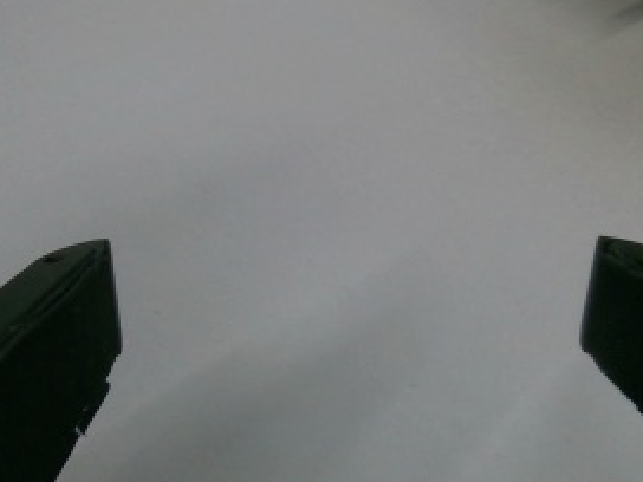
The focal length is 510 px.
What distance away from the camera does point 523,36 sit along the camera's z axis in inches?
10.01

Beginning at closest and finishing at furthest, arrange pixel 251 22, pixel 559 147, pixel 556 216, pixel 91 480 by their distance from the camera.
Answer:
pixel 91 480, pixel 556 216, pixel 559 147, pixel 251 22

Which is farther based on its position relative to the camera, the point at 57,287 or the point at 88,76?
the point at 88,76

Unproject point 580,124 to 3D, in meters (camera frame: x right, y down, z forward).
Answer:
(0.107, -0.049, 0.217)

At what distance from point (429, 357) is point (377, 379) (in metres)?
0.016

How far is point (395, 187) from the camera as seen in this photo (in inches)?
7.04

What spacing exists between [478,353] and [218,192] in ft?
0.303

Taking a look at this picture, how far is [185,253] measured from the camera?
14.9 cm

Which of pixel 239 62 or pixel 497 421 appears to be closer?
pixel 497 421

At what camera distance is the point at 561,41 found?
257mm

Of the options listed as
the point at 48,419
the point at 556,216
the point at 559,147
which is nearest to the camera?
the point at 48,419

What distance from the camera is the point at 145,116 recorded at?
0.182 metres

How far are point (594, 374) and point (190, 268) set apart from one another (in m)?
0.117

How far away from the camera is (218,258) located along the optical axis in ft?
0.493

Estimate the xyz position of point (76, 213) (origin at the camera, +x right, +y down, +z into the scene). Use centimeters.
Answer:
(-7.5, -0.8, 15.2)

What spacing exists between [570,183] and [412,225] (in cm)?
6.9

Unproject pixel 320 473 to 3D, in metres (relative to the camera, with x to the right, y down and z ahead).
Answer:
(0.000, 0.054, 0.119)

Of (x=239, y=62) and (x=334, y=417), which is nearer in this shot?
(x=334, y=417)

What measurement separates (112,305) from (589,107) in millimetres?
217

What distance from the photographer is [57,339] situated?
6.9 cm

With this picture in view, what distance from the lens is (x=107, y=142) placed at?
0.562ft

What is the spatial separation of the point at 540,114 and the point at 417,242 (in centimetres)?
9.6

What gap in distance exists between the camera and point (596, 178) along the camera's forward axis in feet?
0.647
